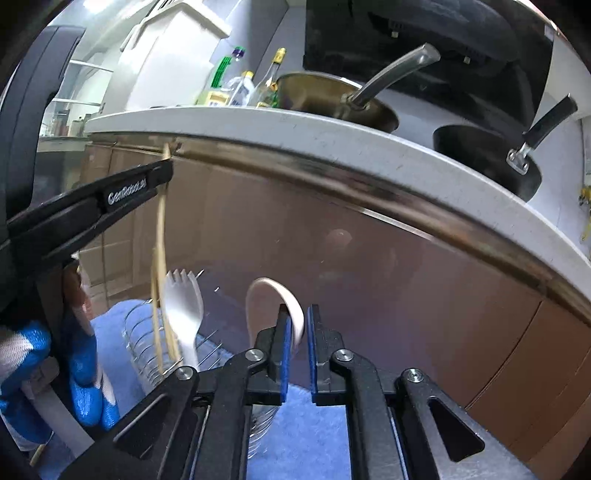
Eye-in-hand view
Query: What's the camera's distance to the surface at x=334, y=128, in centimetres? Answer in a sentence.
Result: Relative to the camera, the surface at x=334, y=128 sits at a depth of 20.1 cm.
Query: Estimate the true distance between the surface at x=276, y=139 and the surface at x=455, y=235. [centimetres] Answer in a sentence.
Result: A string stretched from the surface at x=276, y=139 to the surface at x=455, y=235 would measure 21.2 cm.
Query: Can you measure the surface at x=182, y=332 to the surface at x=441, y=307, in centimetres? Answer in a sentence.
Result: The segment joining the surface at x=182, y=332 and the surface at x=441, y=307 has a length of 24.7 cm.
